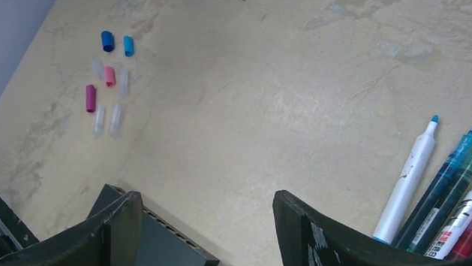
Operator: left or right of the jaws: the marker pen @ (450, 233)
Robot: Right.
Operator: How far is the marker pen @ (450, 233) beyond where the jaws currently end, along the gripper axis? A rough figure will do.
Robot: 24 mm.
